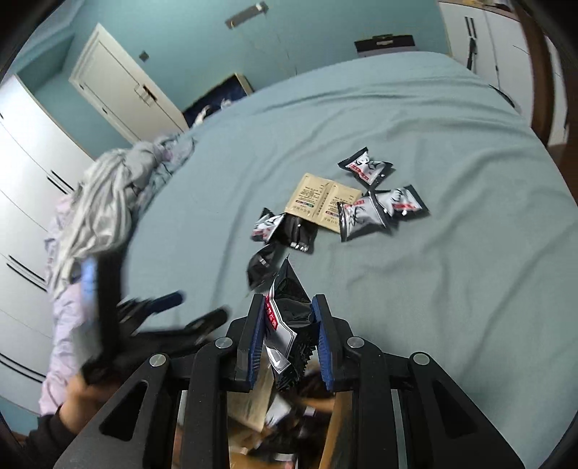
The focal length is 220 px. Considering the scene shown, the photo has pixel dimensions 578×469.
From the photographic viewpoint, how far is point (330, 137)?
1.317 feet

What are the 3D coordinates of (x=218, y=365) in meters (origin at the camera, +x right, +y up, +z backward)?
(-0.024, -0.041, -0.065)

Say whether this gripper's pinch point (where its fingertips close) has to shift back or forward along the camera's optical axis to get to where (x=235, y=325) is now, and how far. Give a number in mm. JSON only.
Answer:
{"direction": "back", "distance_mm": 36}

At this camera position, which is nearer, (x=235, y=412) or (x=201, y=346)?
(x=201, y=346)

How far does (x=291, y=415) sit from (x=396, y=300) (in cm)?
16.8

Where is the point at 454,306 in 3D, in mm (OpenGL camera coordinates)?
(177, -65, -183)

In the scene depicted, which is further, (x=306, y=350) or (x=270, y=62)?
(x=270, y=62)

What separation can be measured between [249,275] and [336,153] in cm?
25.9

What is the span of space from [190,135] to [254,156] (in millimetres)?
623

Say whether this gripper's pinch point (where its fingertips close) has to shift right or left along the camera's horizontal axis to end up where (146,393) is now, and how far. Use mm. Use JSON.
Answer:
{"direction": "left", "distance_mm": 45}

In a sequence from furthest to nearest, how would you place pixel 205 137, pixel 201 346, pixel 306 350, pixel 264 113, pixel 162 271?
1. pixel 205 137
2. pixel 264 113
3. pixel 162 271
4. pixel 201 346
5. pixel 306 350

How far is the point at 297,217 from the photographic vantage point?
0.308m

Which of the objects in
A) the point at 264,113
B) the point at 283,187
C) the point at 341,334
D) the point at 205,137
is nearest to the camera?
the point at 341,334

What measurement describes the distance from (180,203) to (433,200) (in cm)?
58.9

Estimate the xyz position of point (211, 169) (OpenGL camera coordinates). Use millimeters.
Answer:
(-214, 210, -569)

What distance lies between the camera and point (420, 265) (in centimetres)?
22.3

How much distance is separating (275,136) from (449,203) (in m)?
0.413

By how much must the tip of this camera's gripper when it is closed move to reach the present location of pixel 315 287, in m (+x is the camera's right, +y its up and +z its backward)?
(0.033, -0.017, -0.144)

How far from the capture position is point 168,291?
40.4 cm

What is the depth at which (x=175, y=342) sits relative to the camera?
151 millimetres

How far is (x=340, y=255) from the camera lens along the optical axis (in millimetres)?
279

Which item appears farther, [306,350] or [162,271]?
[162,271]

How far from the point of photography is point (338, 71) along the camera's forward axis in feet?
1.873

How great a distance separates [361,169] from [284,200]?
0.138m

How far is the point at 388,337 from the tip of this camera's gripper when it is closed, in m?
0.144

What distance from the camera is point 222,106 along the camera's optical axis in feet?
4.560

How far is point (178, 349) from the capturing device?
0.148 meters
